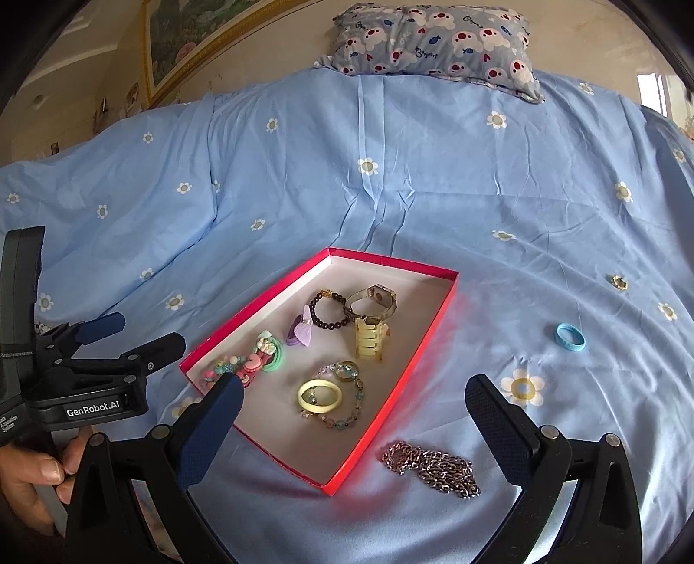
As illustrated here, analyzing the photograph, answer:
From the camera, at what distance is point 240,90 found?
0.767 meters

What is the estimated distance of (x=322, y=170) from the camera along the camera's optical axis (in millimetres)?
588

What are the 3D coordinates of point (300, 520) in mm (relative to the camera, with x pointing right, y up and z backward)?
(-35, -151, -131)

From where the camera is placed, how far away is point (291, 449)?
0.612 feet

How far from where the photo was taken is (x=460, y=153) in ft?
1.579

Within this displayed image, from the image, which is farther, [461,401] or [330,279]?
[330,279]

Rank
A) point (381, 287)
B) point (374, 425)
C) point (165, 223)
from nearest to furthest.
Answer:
point (374, 425) < point (381, 287) < point (165, 223)

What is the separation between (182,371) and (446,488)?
0.272 metres

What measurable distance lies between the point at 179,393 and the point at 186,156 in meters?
0.835

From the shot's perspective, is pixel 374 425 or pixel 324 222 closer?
pixel 374 425

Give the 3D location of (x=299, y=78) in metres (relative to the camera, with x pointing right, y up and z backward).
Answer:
(-0.150, 0.617, -0.554)

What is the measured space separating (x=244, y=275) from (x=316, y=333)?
24.0cm

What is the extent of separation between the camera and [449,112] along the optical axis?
1.518 feet

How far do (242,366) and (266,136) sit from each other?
0.657 m

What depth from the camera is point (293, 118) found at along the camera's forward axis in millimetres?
575

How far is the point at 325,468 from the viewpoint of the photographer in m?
0.169

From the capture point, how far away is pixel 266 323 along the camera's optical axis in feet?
1.076
